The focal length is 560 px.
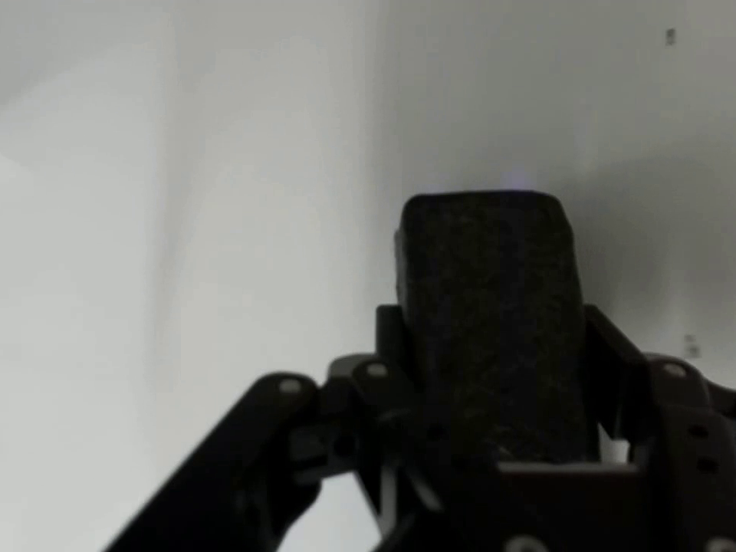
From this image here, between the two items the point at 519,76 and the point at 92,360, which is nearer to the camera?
the point at 519,76

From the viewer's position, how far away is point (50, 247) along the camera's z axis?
255 millimetres

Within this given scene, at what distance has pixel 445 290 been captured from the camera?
14.5 centimetres

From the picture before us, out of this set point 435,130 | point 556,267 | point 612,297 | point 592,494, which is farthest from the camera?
point 435,130

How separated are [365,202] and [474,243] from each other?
0.259 ft

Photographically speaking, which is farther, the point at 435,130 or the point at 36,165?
the point at 36,165

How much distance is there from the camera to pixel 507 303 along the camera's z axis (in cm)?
14.4

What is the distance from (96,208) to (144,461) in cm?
11.1

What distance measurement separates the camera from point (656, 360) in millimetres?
125

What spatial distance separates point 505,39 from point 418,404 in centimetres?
16.0

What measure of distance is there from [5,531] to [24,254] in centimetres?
12.1

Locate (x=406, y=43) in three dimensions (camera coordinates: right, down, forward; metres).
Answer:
(0.015, -0.091, 0.221)

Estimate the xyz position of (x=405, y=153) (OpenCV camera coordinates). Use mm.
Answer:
(15, -48, 218)

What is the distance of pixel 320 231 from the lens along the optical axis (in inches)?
8.89

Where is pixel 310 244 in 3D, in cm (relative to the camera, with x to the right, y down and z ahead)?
(-2.3, -1.2, 22.7)

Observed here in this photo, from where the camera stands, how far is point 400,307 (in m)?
0.157

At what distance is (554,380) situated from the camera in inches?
5.38

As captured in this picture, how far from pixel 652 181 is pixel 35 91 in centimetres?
26.6

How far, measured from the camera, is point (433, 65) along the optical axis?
0.713ft

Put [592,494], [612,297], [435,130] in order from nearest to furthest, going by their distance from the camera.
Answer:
[592,494] → [612,297] → [435,130]

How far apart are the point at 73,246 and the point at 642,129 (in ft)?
0.774

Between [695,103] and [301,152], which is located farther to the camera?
[301,152]

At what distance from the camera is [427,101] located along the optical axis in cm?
21.7
